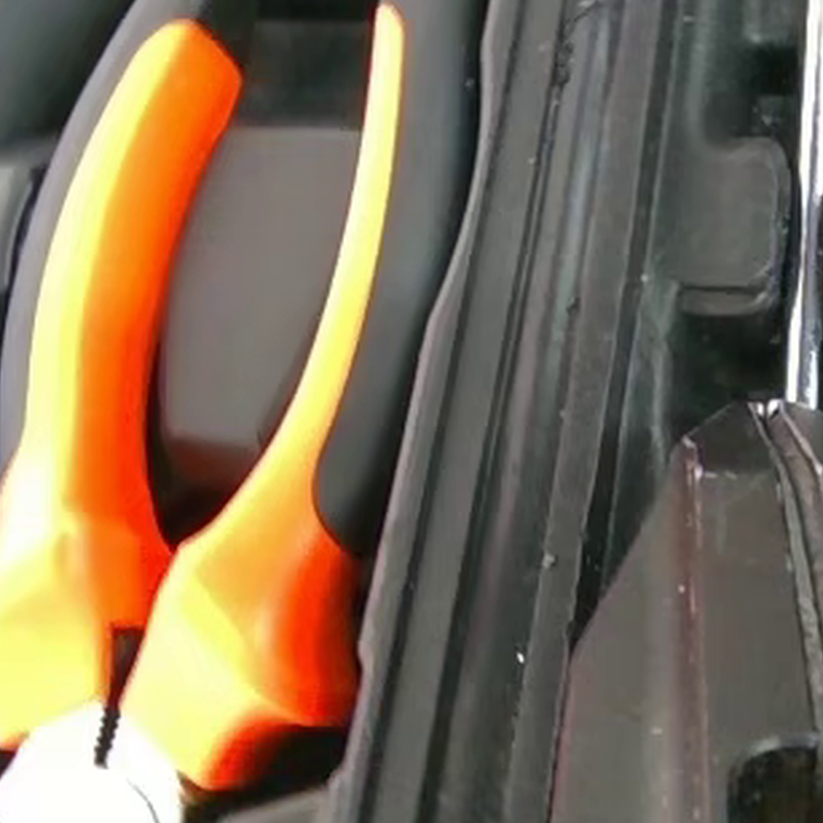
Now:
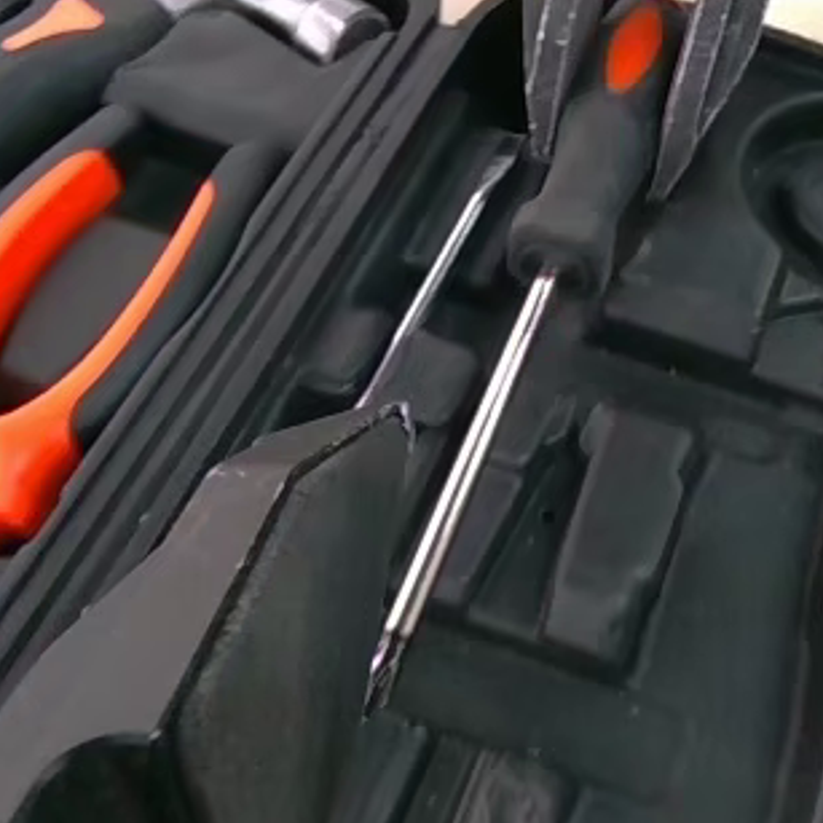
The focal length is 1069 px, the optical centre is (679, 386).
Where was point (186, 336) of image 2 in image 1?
[459, 288]
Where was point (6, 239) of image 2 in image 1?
[97, 214]
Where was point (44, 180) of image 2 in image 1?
[119, 96]
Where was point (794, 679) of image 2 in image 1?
out of view
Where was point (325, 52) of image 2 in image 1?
out of view
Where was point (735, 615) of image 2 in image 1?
out of view
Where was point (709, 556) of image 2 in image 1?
out of view
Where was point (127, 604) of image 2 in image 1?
on the gripper
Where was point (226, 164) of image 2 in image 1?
out of view
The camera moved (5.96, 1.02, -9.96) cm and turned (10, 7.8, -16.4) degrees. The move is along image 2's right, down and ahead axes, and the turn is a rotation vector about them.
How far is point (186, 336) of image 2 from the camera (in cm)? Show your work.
Same point in image 1: (459, 288)
Lens distortion: small
With the camera's turn undone = (459, 288) rotated by (-10, -7.8, 16.4) degrees = (317, 391)
Shift in x = 317 − 186 = 131 px
Pixels from centre = 317 − 679 = -362 px
Depth = (focal length × move right − pixels from centre × move ahead) ÷ shift = (1069 × 5.96 − (-362) × (-9.96)) ÷ 131 = (6371.24 − 3605.52) ÷ 131 = 2765.72 ÷ 131 = 21.1 cm
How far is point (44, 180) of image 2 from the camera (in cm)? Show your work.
Same point in image 1: (119, 96)
Lens distortion: small
With the camera's turn undone = (119, 96) rotated by (-10, -7.8, 16.4) degrees = (37, 102)
Shift in y = 102 − 180 = -78 px
Pixels from centre = 102 − 386 = -284 px
Depth = (focal length × move down − pixels from centre × move ahead) ÷ shift = (1069 × 1.02 − (-284) × (-9.96)) ÷ (-78) = (1090.38 − 2828.64) ÷ (-78) = -1738.26 ÷ (-78) = 22.3 cm
